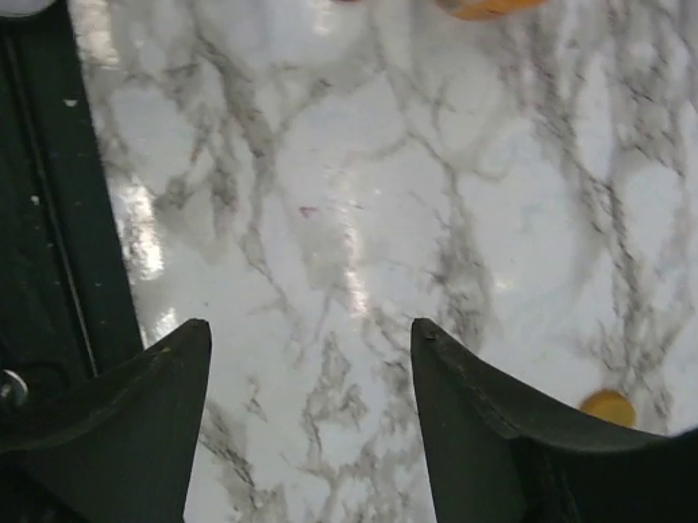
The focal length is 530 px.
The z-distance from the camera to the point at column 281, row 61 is 29 centimeters.
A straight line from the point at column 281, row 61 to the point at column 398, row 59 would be 7 centimeters long.
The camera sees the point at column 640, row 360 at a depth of 38 centimeters.
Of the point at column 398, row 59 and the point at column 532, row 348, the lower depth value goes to the point at column 398, row 59.
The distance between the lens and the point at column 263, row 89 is 29 centimeters.
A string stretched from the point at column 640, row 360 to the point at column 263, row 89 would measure 32 centimeters.
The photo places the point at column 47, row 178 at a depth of 29 centimeters.
